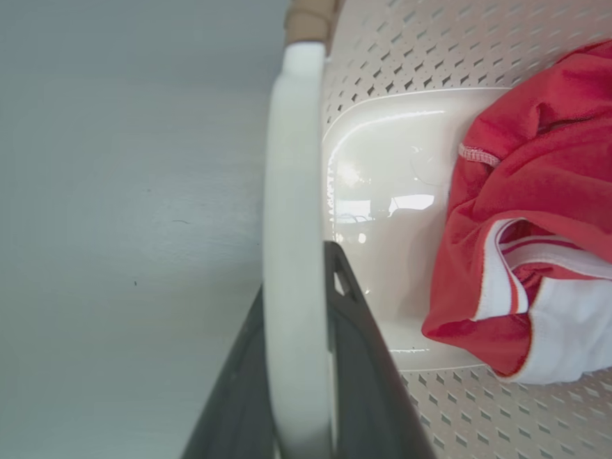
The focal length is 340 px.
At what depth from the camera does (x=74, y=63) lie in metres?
0.19

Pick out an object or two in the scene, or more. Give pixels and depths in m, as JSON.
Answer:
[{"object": "white loop handle", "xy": [294, 253], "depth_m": 0.064}]

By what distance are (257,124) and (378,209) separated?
9.2 cm

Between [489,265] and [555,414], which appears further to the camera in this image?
[555,414]

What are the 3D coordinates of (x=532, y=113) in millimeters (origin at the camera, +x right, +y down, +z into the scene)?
(121, -62, 180)

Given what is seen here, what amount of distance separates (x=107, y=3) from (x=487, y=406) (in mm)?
323

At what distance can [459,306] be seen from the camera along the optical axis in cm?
16.6

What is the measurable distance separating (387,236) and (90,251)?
184 millimetres

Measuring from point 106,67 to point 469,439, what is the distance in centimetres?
29.1

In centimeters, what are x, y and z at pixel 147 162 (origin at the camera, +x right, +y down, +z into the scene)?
(-9.5, -4.0, 20.3)

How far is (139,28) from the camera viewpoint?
0.19 meters

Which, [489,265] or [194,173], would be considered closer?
[489,265]

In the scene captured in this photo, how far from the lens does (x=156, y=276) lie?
212 mm

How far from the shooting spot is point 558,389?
20.8 centimetres

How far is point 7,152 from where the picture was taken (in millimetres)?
193

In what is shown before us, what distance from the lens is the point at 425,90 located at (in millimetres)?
198

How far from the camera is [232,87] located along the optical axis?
20.2 centimetres
